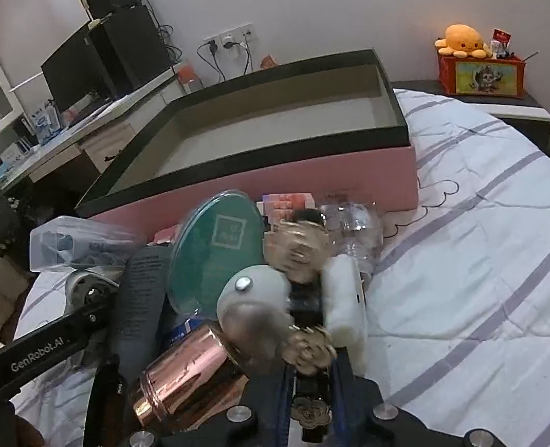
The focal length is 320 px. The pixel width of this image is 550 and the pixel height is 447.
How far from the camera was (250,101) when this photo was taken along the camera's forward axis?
0.397 m

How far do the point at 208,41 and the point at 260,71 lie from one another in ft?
3.798

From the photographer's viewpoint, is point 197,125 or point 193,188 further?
point 197,125

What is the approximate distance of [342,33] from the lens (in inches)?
44.96

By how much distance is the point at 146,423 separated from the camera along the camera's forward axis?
10.2cm

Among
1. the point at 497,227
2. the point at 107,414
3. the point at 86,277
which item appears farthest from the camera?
the point at 86,277

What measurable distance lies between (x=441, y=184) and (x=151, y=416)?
0.221m

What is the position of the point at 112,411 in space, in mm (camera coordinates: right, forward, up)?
(-92, 133, -96)

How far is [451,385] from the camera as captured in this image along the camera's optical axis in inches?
4.15

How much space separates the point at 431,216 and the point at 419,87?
1.181 m

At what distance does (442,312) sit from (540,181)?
0.143 meters

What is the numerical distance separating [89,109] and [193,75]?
64.7cm

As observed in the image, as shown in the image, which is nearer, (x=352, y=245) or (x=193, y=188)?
(x=352, y=245)

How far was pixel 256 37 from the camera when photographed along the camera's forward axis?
1231mm

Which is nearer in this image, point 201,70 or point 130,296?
point 130,296

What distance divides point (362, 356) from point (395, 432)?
4.2 centimetres

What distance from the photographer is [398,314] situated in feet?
0.464

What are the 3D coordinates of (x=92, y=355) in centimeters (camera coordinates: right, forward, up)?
(-13.6, 18.8, -8.8)

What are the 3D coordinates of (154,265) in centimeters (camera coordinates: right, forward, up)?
(-7.6, 18.9, -2.4)

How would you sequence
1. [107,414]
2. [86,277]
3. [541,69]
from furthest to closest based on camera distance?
[541,69]
[86,277]
[107,414]

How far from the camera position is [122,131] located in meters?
1.069

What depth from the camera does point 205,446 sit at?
5.7 cm

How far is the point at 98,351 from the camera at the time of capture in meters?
0.189
